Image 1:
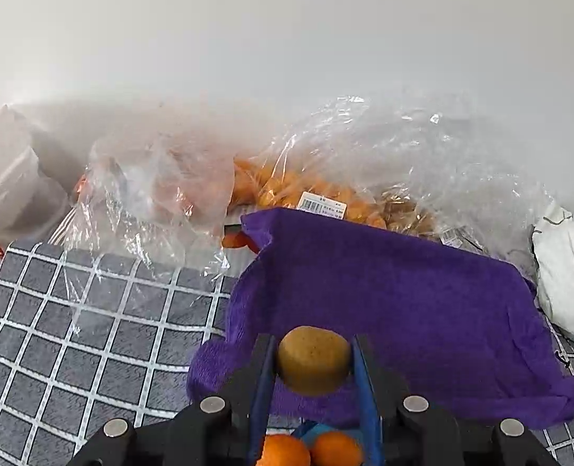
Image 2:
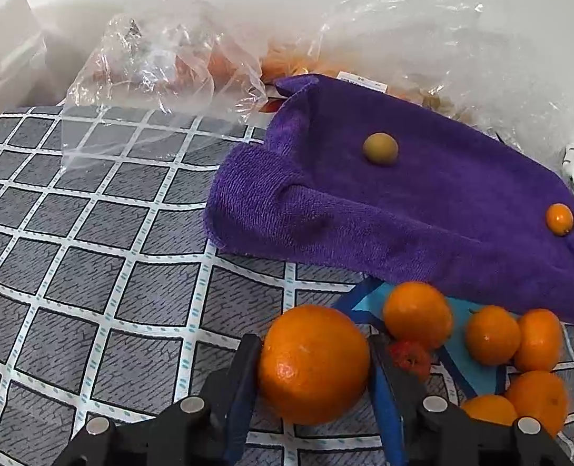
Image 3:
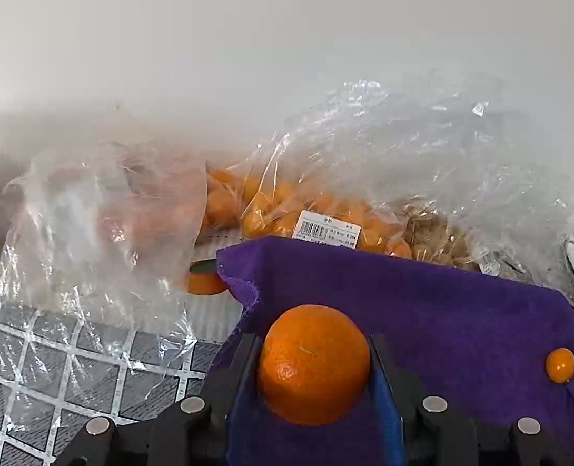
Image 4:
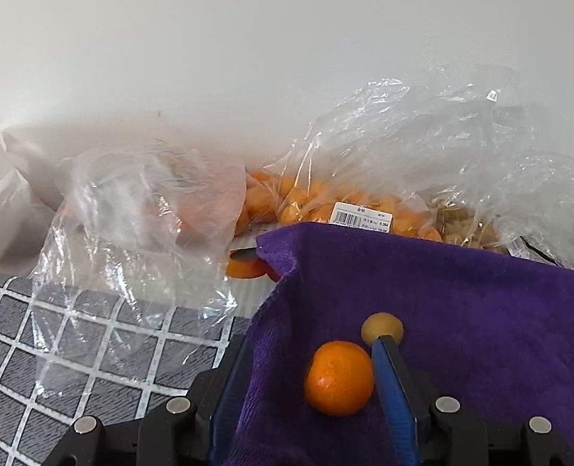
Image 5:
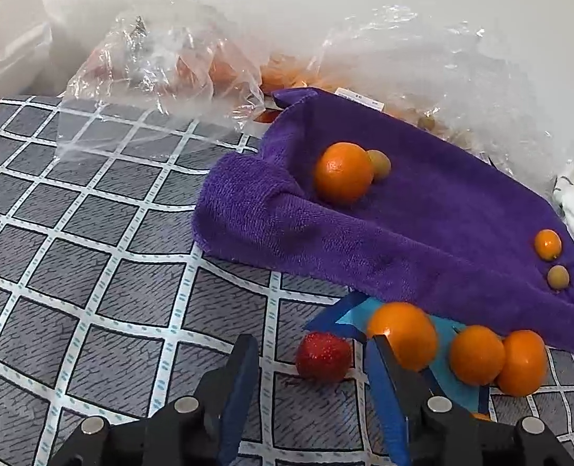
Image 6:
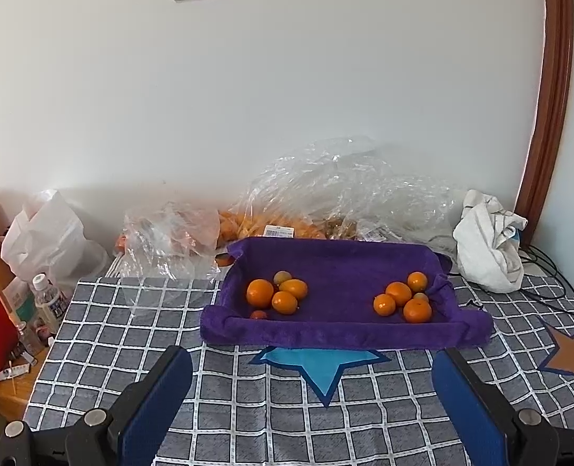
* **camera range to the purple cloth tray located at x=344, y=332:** 39 centimeters
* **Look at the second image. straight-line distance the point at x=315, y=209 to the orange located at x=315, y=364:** 8 centimeters
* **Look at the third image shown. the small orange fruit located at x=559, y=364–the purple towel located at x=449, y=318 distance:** 12 centimeters
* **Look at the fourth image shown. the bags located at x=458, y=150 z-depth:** 32 centimeters
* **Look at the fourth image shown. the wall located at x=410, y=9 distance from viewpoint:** 28 centimeters
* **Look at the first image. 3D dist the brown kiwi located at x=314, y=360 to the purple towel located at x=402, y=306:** 24 centimeters
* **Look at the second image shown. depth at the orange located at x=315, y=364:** 9 centimeters
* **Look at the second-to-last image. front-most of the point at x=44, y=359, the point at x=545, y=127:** The point at x=44, y=359
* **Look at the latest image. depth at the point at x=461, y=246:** 55 centimeters
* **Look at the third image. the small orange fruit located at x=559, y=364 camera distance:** 19 centimeters
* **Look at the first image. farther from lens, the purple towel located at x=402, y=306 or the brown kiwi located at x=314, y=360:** The purple towel
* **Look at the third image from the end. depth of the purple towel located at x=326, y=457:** 14 centimeters
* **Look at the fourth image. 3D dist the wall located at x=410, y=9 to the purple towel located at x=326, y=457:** 41 centimeters
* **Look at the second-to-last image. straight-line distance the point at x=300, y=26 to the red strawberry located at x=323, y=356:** 41 centimeters
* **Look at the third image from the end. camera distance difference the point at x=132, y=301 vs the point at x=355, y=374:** 6 centimeters
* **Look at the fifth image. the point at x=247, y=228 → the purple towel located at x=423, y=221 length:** 15 centimeters
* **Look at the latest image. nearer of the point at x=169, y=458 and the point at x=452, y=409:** The point at x=452, y=409
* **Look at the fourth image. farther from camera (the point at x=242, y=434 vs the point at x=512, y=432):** The point at x=242, y=434
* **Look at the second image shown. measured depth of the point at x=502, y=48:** 33 centimeters
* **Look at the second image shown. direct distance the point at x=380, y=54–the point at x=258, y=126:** 21 centimeters
